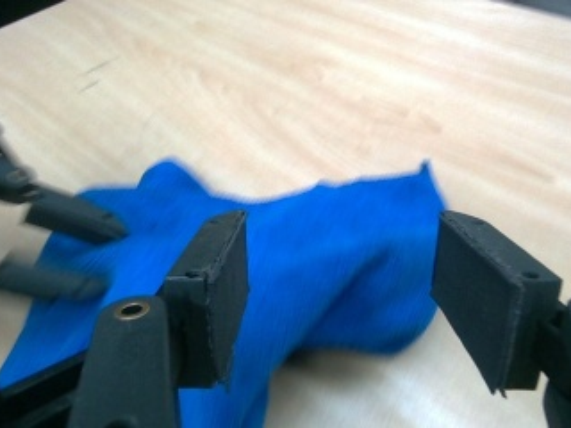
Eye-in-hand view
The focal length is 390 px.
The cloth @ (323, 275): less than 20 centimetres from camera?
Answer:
Yes
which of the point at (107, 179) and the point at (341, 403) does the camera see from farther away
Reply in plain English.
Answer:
It's the point at (107, 179).
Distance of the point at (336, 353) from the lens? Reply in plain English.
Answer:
Close to 17.0 centimetres.
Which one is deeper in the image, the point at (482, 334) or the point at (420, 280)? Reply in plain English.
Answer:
Farther: the point at (420, 280)
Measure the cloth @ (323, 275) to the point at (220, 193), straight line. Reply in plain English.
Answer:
About 10.0 centimetres.
